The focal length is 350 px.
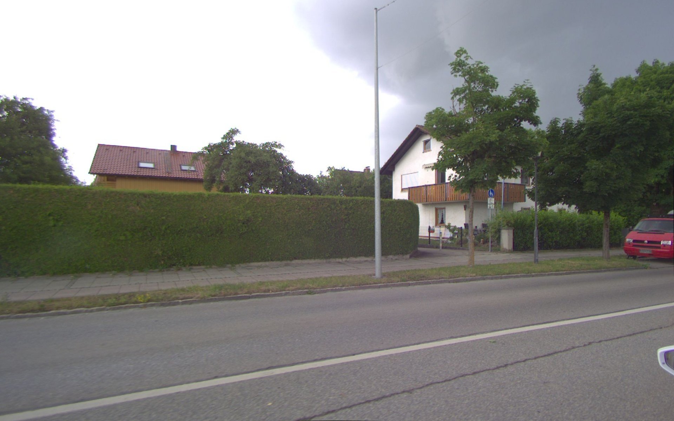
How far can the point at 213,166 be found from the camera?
57.1ft

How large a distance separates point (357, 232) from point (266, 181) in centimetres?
574

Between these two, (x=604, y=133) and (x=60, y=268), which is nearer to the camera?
(x=60, y=268)

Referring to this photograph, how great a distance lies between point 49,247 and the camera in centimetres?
811

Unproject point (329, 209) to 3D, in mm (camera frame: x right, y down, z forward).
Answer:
(-323, -103, 11599)

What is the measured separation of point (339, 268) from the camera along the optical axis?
10401mm

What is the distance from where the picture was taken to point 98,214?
27.4 ft

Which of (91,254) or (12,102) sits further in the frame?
(12,102)

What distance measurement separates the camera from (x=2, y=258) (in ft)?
25.7

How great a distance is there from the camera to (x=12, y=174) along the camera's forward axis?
1091 cm

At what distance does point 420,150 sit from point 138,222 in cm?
2206

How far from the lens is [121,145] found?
31.0 metres

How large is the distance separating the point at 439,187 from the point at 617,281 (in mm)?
14490

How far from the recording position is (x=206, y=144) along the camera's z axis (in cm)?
1651

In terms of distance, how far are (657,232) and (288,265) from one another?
1570cm

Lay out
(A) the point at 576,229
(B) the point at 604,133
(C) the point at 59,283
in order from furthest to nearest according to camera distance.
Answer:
(A) the point at 576,229
(B) the point at 604,133
(C) the point at 59,283

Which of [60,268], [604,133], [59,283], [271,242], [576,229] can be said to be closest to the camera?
[59,283]

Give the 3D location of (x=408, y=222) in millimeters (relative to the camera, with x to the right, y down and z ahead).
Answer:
(2674, 354, 13483)

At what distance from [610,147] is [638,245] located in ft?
19.0

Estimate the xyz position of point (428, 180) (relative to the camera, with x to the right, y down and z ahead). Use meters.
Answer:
(6.72, -2.35, 26.10)

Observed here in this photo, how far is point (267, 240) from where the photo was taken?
1069 cm

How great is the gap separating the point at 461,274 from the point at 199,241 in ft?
24.0
